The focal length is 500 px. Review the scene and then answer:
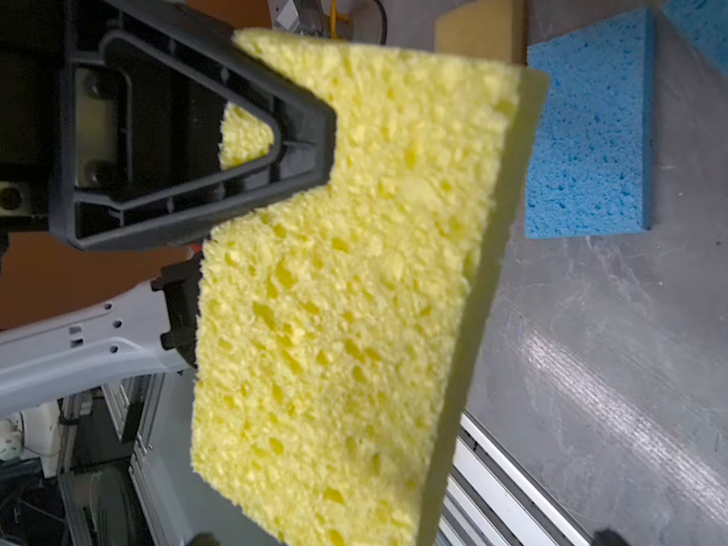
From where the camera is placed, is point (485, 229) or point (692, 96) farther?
point (692, 96)

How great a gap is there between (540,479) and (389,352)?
0.907 feet

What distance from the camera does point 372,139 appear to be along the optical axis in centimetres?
9.8

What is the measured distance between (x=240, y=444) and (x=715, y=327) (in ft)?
0.815

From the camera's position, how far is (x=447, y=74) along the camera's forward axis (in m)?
0.086

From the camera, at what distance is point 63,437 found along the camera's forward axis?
4.066 feet

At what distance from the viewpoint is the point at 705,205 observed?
0.839 feet

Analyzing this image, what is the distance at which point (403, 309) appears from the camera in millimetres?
100

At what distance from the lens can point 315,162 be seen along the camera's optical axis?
0.356 ft

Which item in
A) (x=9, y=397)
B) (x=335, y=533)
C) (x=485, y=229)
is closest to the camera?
(x=485, y=229)

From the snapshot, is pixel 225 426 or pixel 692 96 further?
pixel 692 96

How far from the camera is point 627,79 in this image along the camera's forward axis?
0.903 feet

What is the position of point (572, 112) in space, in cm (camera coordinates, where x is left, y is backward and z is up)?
(-13.1, -30.0, 9.4)

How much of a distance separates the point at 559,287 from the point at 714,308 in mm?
90

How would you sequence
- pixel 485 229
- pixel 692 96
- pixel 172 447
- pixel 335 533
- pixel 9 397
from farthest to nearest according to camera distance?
1. pixel 172 447
2. pixel 9 397
3. pixel 692 96
4. pixel 335 533
5. pixel 485 229

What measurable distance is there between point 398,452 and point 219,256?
6.5cm

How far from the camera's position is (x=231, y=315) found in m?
0.132

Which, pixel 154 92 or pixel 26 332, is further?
pixel 26 332

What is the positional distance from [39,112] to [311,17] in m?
0.334

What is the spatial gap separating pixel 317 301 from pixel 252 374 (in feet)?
0.104

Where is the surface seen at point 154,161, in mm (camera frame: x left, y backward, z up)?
(57, -143, 29)

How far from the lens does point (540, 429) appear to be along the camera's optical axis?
327mm

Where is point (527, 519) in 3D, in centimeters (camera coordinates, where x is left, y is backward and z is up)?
(-11.4, -33.4, -15.9)
